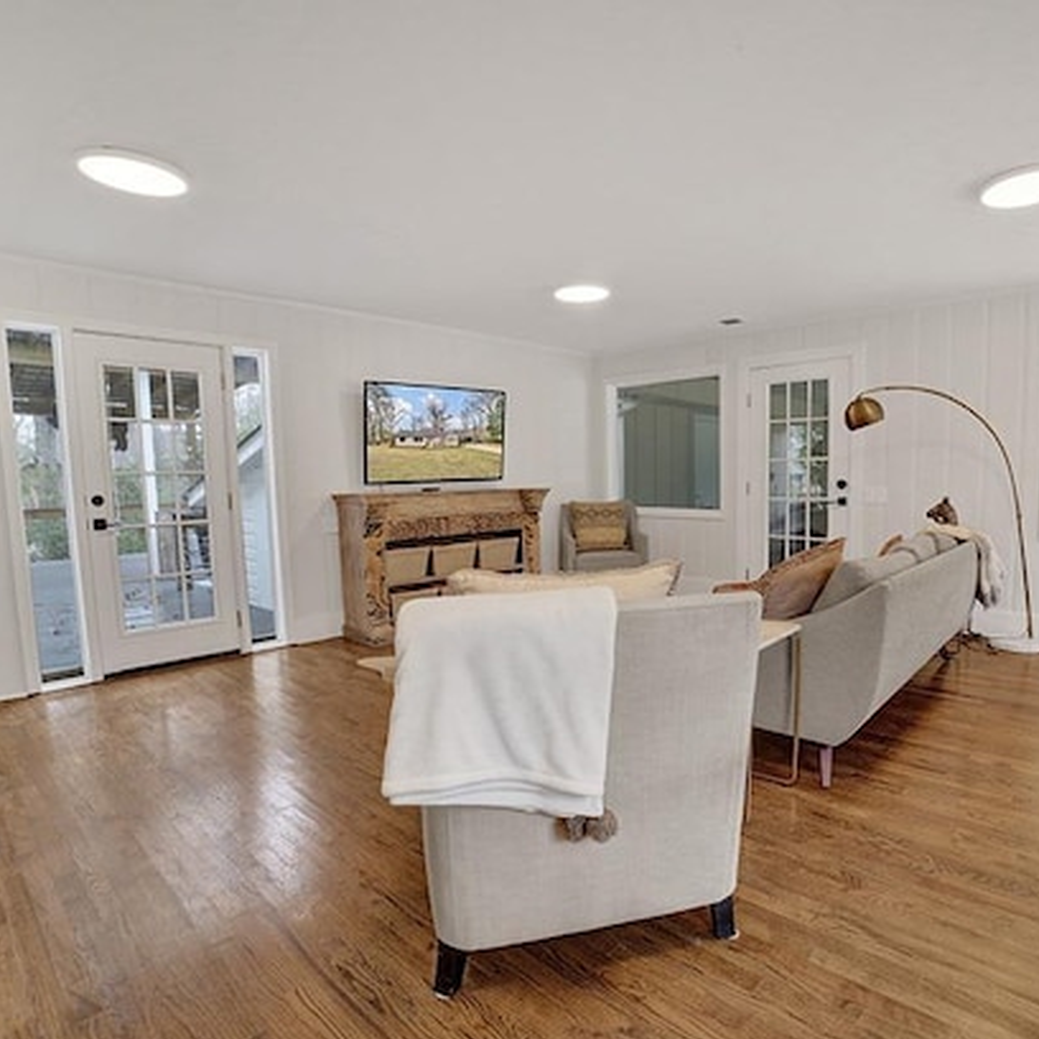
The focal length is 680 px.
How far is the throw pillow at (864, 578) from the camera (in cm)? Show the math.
Endpoints: (812, 609), (915, 557)
Real span ≈ 41.6 cm
Span in the image = sqrt((915 - 812)^2 + (609 - 557)^2) = 115 px
Distance = focal length * real span / span in the image = 680 * 41.6 / 115 = 246.0 cm
